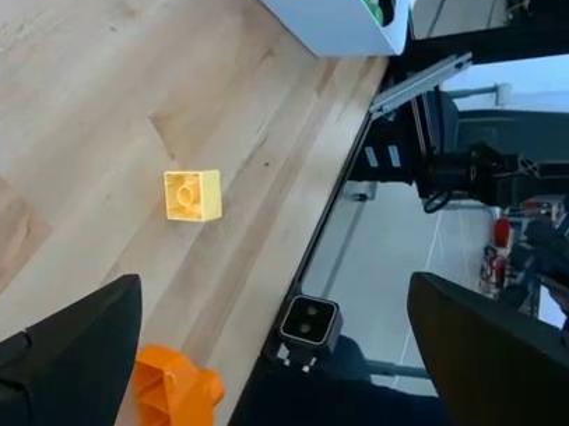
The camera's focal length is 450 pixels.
### How much left-right adjustment before the fingers are lined up with the yellow brick at pixel (193,194) in inches? Answer in JSON. Count left as positive.
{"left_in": 1.6}

### left/right + up/down from the gripper's centerline to the orange brick at pixel (172,393)
Answer in inches. Answer in JSON. Positive means left and down.
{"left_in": 2.0, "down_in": 5.5}

### Let me know the depth of the orange brick at pixel (172,393). Answer in inches. Answer in JSON.
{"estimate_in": 10.7}

### would 10 in of forward travel leave the gripper short of the yellow brick at pixel (193,194)
Answer in JSON.
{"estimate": false}

